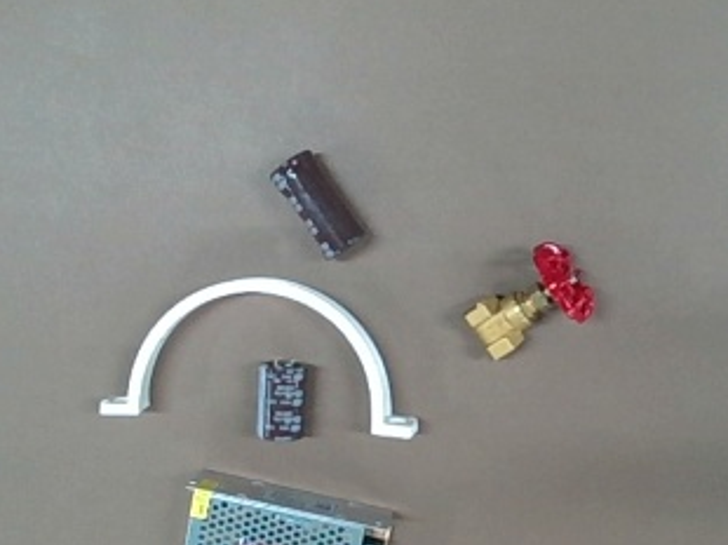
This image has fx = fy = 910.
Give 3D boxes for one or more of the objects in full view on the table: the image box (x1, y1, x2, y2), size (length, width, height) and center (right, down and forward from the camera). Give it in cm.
- black cylindrical capacitor: [270, 150, 366, 258]; [6.2, 2.9, 2.4]; [-2.5, -4.0, 56.3] cm
- brass valve: [465, 242, 594, 359]; [7.0, 4.7, 4.7]; [9.6, 1.7, 54.4] cm
- white curved handle: [99, 277, 418, 439]; [19.4, 9.0, 2.5]; [-6.3, 5.0, 57.2] cm

